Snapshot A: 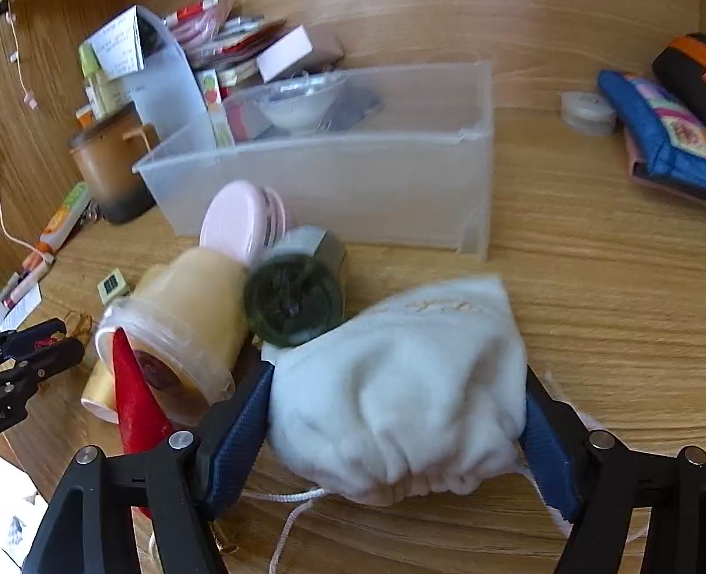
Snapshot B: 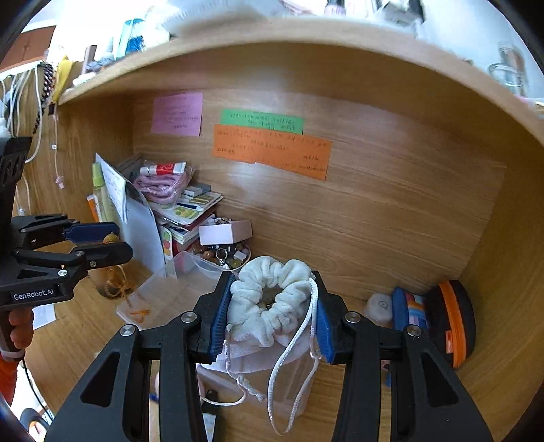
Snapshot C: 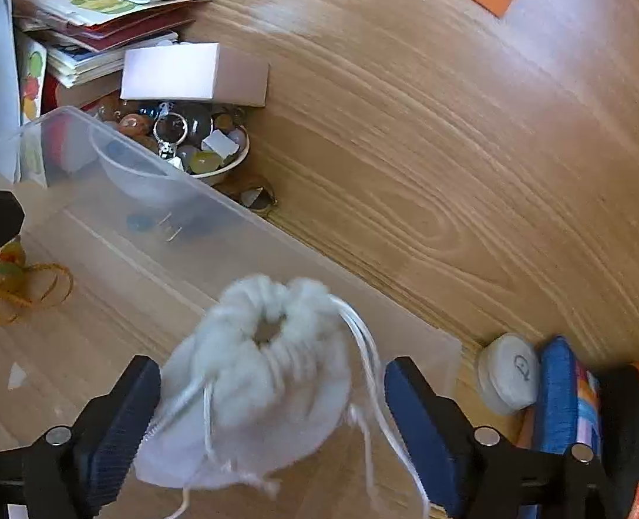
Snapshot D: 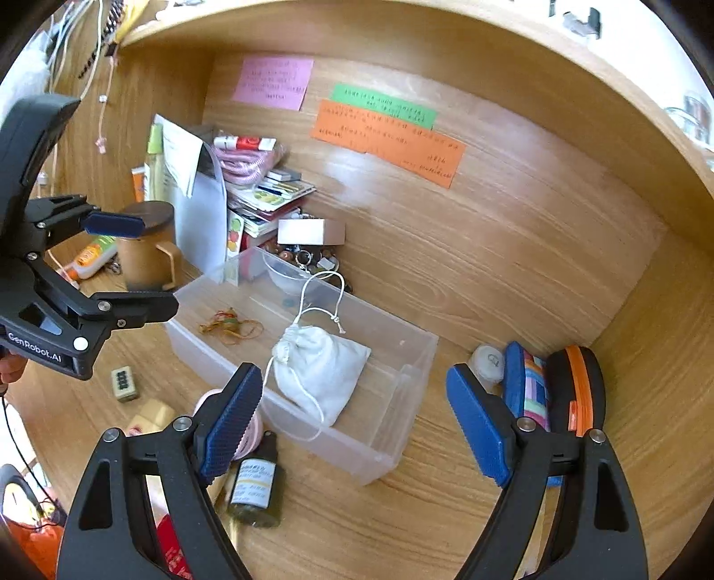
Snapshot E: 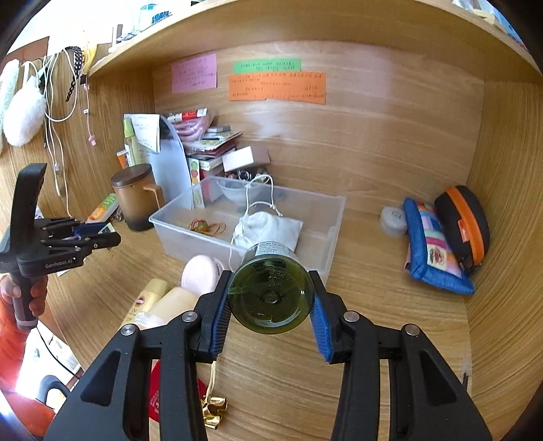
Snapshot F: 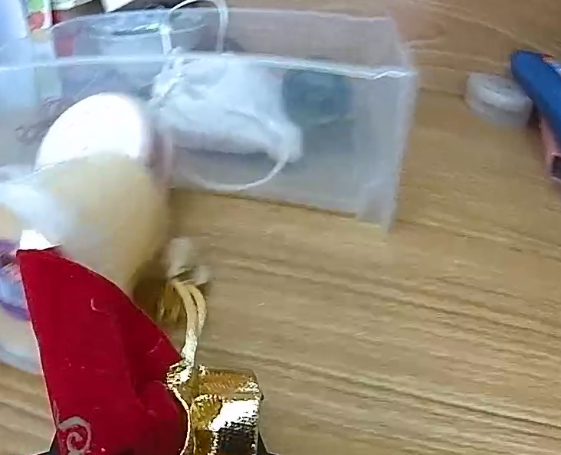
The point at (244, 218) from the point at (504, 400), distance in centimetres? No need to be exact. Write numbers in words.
fourteen centimetres
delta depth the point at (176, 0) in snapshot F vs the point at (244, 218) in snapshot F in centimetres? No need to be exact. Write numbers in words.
seventeen centimetres
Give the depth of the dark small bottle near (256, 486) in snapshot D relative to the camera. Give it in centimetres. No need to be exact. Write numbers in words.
sixteen centimetres
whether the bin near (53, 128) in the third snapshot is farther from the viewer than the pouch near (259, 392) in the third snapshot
yes
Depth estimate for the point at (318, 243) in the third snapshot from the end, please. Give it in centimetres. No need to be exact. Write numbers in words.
thirty-five centimetres
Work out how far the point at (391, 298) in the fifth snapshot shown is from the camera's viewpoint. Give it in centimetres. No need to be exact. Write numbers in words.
twenty-four centimetres
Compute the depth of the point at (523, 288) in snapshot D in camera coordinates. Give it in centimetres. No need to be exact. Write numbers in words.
thirty-three centimetres
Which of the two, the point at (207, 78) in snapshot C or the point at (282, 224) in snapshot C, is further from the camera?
the point at (282, 224) in snapshot C
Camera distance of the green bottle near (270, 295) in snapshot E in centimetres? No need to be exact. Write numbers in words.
ten centimetres
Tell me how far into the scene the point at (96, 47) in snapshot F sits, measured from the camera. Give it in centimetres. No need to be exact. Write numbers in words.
thirty-seven centimetres
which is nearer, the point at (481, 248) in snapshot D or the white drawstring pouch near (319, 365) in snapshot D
the white drawstring pouch near (319, 365) in snapshot D
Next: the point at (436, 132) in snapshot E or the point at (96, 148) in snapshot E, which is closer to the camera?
the point at (436, 132) in snapshot E
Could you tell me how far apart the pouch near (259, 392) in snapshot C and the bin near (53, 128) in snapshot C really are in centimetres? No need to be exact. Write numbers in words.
nineteen centimetres
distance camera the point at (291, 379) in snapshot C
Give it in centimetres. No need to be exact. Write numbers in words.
eleven centimetres
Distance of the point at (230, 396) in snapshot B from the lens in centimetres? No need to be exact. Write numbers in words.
twenty centimetres
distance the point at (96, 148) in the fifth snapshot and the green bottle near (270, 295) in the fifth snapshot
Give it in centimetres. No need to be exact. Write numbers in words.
fifty-three centimetres
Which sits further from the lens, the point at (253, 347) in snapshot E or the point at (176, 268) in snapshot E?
the point at (176, 268) in snapshot E
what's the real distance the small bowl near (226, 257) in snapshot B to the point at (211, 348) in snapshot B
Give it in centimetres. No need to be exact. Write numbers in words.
thirty centimetres
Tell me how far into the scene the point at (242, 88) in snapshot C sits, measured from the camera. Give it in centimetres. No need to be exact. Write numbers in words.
twenty centimetres
